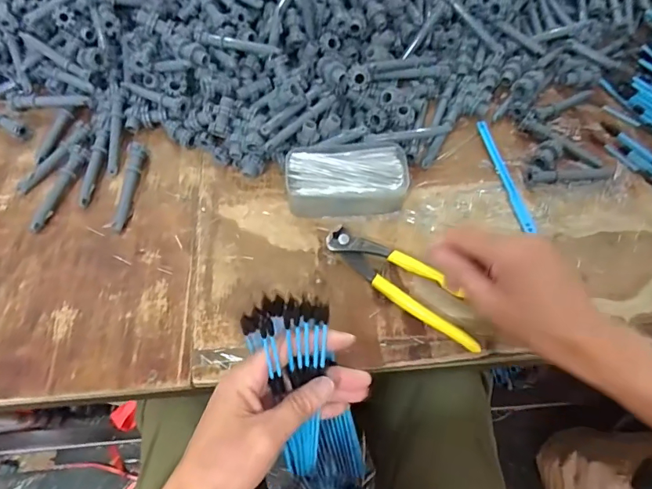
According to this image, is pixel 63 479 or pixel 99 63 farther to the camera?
pixel 63 479

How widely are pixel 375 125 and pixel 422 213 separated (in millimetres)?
113

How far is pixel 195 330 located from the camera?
1.289 ft

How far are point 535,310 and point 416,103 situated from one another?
11.01 inches

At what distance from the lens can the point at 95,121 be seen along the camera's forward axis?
48.5 centimetres

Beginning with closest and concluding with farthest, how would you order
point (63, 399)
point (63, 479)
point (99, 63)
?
point (63, 399)
point (99, 63)
point (63, 479)

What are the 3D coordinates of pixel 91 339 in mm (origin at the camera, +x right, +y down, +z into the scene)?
(-204, 83, 387)

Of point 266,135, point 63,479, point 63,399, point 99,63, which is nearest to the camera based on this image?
point 63,399

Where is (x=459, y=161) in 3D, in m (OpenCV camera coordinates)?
(0.146, -0.091, 0.488)

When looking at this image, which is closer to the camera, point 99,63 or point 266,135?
point 266,135

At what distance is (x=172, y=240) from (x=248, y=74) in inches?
7.99

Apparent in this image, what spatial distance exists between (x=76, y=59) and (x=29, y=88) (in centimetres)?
7.1

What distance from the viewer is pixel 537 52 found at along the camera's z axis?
0.54 meters

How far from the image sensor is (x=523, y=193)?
1.551ft

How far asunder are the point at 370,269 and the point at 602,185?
275mm

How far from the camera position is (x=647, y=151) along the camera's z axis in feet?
1.63

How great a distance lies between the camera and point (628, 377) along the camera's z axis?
0.29 meters

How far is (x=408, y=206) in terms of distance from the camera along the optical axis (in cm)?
45.9

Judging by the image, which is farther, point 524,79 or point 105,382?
point 524,79

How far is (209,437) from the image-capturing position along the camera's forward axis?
0.898 ft

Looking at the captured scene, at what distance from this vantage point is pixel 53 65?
1.657ft

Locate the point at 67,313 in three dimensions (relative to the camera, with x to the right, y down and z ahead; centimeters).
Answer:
(-23.1, 6.1, 39.9)

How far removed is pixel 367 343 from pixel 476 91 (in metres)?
0.32
